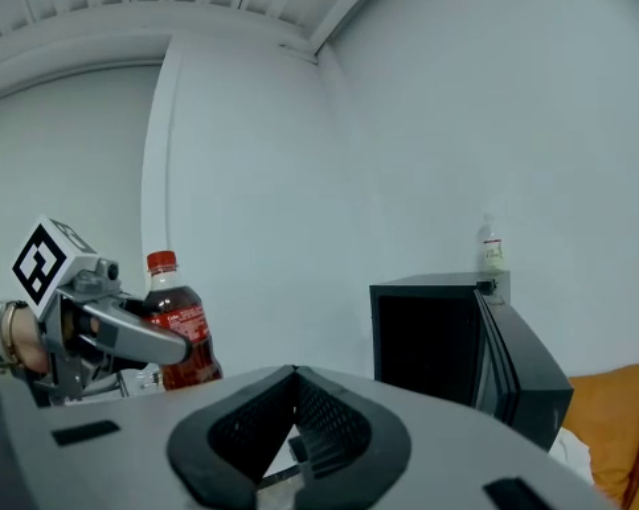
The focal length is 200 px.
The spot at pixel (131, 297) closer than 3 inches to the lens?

No.

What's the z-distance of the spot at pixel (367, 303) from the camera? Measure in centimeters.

105.4 centimeters.

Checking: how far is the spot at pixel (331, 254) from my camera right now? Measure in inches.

39.7 inches.

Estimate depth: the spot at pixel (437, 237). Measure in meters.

0.803 meters.

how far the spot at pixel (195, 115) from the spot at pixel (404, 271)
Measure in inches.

48.9 inches.

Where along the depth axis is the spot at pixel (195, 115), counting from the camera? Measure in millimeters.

747 millimeters.

